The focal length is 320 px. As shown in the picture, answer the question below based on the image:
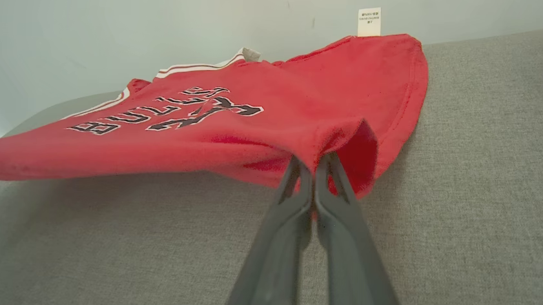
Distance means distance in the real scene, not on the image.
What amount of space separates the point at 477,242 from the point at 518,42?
257 mm

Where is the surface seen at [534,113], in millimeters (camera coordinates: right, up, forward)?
(190, 28, 202)

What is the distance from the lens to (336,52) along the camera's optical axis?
1.200 feet

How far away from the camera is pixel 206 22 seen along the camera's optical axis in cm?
60.1

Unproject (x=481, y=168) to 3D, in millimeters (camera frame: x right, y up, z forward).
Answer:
(134, -11, 186)

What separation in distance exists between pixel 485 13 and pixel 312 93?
344mm

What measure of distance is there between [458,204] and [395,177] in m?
0.04

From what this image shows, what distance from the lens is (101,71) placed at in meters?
0.77

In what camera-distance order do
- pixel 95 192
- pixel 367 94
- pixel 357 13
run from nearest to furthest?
pixel 367 94 → pixel 95 192 → pixel 357 13

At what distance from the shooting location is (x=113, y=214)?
288 millimetres

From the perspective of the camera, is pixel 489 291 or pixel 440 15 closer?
pixel 489 291

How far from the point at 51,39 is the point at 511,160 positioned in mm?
886

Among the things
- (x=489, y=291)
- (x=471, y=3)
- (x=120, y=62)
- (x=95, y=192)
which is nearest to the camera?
(x=489, y=291)

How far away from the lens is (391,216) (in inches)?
7.35

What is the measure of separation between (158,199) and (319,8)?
397mm

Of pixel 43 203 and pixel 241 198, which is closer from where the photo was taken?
pixel 241 198

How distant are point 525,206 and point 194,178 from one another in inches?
9.50

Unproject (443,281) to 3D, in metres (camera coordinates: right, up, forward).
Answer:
(0.087, -0.066, 0.150)

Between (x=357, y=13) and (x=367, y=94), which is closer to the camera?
(x=367, y=94)

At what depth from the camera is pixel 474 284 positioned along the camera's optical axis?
0.14 meters

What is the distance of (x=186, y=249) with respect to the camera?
230 mm

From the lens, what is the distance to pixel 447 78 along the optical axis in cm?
27.1

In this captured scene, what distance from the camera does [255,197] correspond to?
241mm
